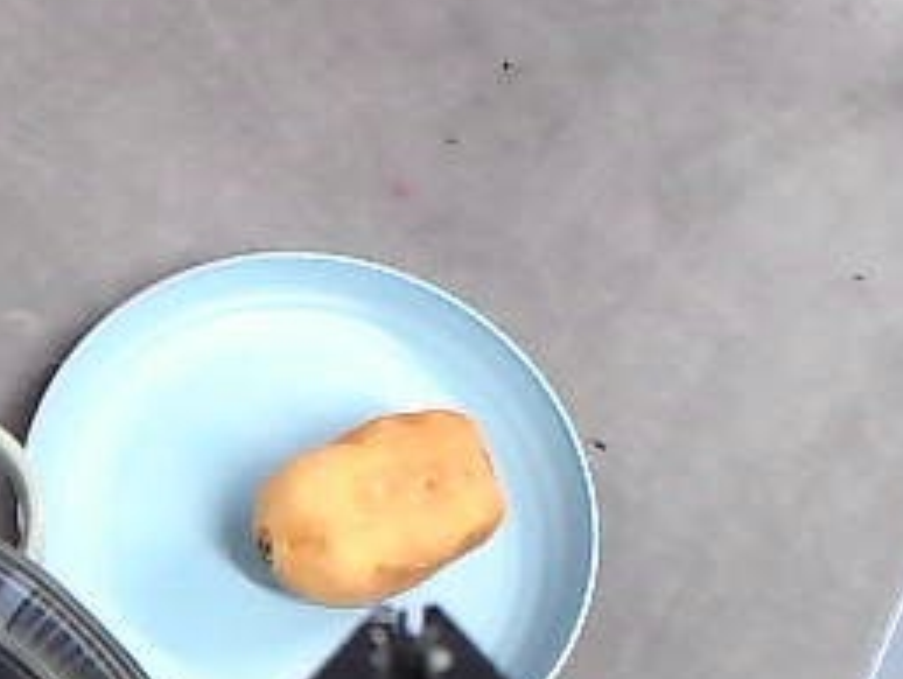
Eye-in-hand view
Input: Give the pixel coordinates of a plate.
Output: column 173, row 421
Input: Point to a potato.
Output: column 372, row 509
